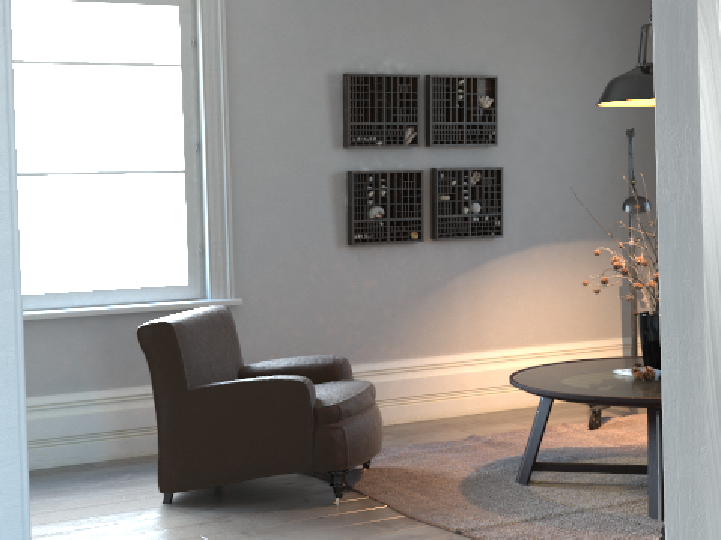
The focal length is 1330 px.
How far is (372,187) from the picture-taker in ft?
24.4

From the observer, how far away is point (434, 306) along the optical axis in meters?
7.76

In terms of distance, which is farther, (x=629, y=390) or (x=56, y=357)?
(x=56, y=357)

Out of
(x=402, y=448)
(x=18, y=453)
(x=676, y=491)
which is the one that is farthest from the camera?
(x=402, y=448)

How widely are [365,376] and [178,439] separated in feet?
6.52

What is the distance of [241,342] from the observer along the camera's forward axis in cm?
718

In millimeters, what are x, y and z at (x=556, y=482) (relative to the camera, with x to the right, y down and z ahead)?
(866, 938, 5926)

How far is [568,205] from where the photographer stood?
8196 millimetres

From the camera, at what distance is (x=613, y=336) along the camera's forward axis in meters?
8.40

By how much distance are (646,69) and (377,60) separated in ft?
7.41

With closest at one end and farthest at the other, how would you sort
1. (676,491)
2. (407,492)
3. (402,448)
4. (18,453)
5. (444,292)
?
(18,453) < (676,491) < (407,492) < (402,448) < (444,292)

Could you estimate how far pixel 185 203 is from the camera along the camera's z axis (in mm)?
7040

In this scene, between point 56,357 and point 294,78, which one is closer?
point 56,357

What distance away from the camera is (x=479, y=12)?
7839 mm

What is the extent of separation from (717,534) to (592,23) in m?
6.02

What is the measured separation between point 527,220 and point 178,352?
3021 millimetres

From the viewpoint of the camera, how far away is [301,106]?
7.30m

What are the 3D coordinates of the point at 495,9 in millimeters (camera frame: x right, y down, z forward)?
(806, -1550, 7895)

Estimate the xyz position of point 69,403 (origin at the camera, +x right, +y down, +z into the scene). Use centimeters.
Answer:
(-145, 67, 672)

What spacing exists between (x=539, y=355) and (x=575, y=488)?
2346 millimetres

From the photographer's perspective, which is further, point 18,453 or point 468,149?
point 468,149

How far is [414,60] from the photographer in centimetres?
763

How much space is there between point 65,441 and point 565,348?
10.3 feet
